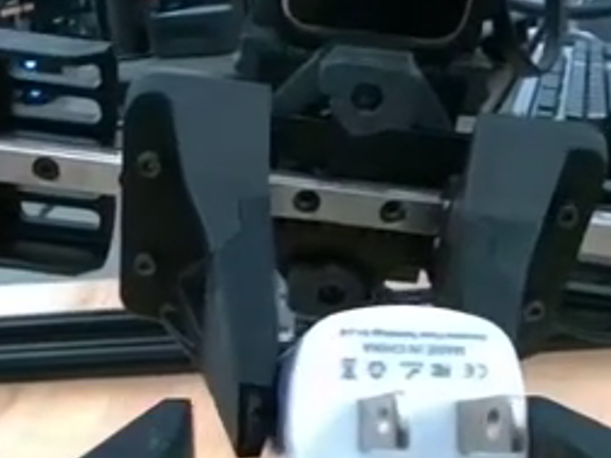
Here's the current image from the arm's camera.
Q: How far from the camera would you say point (x=340, y=25) is?
A: ~0.188 meters.
Q: how far away is point (x=207, y=30) from the camera in this shot
A: ~0.972 meters.
Q: how far away is point (x=379, y=364) from point (x=595, y=282)
A: ~0.123 meters.
Q: I want to know how far point (x=379, y=364) is from the camera.
A: ~0.095 meters.
Q: Along the viewing direction, how far away is point (x=595, y=282)?
A: ~0.200 meters.
Q: Point (x=457, y=292) nearer to the lens than point (x=345, y=219)? Yes or no?
A: Yes.
Q: What depth does the camera see point (x=255, y=64) at?
A: ~0.195 meters.
Q: How far are point (x=255, y=64) and point (x=207, y=30) from each other?
A: ~0.810 meters.
